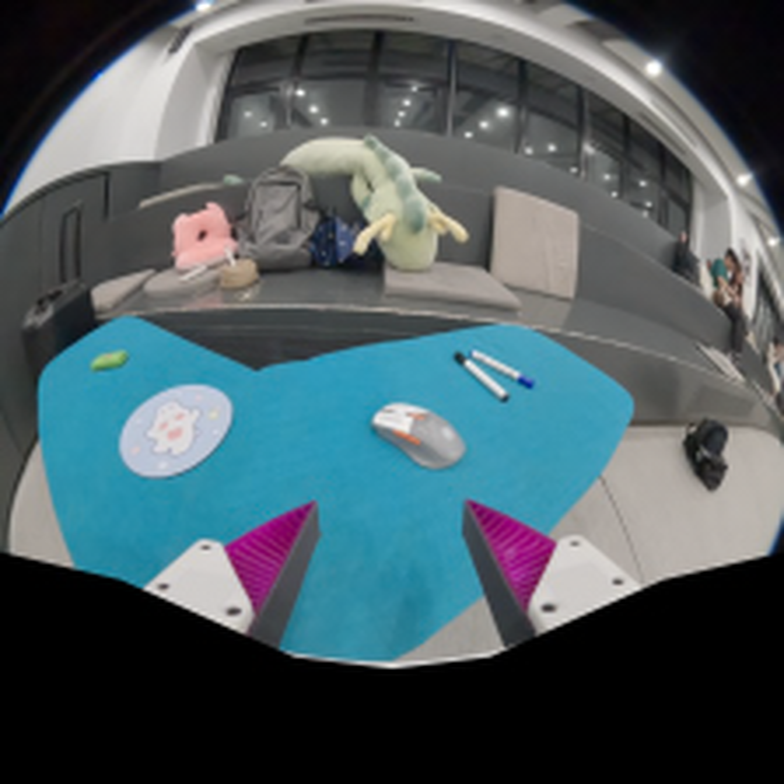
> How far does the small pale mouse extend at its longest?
11.5 centimeters
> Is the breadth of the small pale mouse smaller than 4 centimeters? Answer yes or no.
no
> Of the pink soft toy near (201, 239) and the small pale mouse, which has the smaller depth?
the small pale mouse
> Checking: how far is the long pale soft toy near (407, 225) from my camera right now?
90.0 centimeters
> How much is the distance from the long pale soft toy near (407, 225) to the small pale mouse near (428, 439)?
80.4 centimeters
